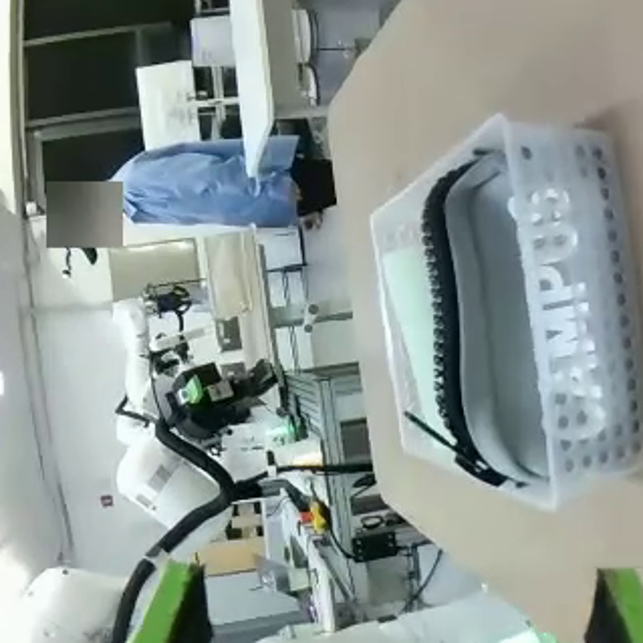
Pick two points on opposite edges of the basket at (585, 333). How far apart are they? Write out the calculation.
Physical size ~ 21.0 cm
Edge pixels: (488, 121), (537, 502)
Size in pixels = sqrt((537 - 488)**2 + (502 - 121)**2) = 384 px
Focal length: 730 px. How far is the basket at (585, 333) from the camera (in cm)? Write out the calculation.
Depth = focal length * physical size / size in pixels = 730 * 21.0 / 384 = 39.9 cm
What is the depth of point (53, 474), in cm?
552.6
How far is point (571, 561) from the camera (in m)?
0.506
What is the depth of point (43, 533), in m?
5.032
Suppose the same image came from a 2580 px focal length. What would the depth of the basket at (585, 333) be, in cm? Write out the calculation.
Depth = focal length * physical size / size in pixels = 2580 * 21.0 / 384 = 141.1 cm
